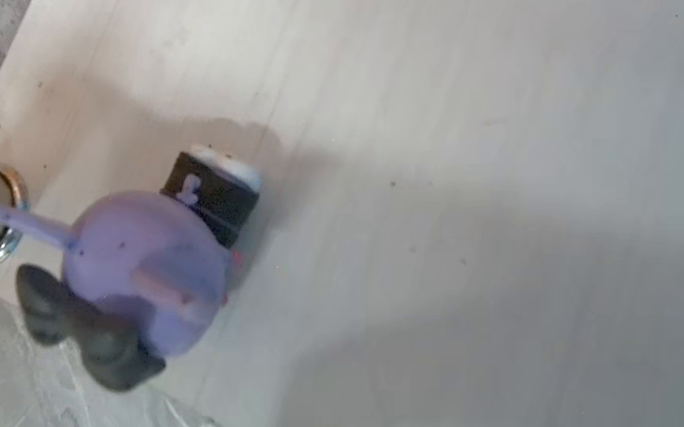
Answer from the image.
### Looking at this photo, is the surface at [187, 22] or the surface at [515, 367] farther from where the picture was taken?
surface at [187, 22]

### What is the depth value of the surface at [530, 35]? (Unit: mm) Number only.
133

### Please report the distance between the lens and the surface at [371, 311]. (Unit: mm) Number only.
122

